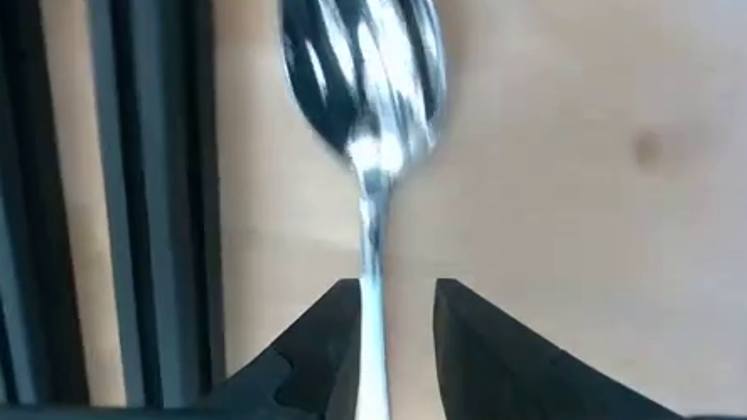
### how much sideways and how much vertical for the gripper to target the orange-handled spoon near x=365, y=54
(Unit: mm) Use a full sentence.
You point straight at the orange-handled spoon near x=365, y=54 after moving 6 millimeters to the left and 47 millimeters up.

### How far does the arm still need to advance before the fingertips are even with the orange-handled spoon near x=365, y=54 (mm)? Use a full sentence.
Only counting the approach direction, the orange-handled spoon near x=365, y=54 is forward of the fingertip plane by 18 millimeters.

